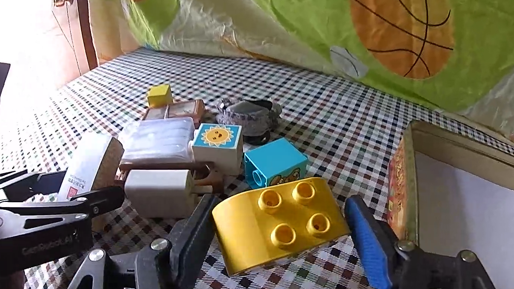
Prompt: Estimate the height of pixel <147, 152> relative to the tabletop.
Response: 0.021 m

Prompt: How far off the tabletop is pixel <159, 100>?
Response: 0.021 m

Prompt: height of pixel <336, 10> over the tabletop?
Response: 0.117 m

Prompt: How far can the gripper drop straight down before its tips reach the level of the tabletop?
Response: 0.041 m

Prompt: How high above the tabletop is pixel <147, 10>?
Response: 0.105 m

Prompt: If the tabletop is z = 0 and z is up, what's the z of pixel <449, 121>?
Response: 0.000 m

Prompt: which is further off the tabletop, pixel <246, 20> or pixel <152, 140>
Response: pixel <246, 20>

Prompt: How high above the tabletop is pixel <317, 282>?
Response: 0.000 m

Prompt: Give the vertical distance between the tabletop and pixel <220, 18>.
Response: 0.082 m

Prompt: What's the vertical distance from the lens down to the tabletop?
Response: 0.151 m

